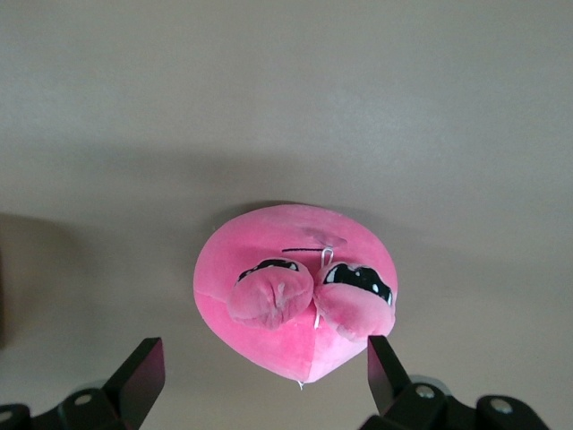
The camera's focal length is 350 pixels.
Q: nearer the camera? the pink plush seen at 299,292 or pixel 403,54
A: pink plush seen at 299,292
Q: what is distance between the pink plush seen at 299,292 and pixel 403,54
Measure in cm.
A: 27.4
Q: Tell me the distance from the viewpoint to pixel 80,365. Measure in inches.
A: 16.8
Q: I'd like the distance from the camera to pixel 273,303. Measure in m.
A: 0.198
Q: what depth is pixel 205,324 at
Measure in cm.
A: 41.1
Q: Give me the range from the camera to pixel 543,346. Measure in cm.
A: 40.5
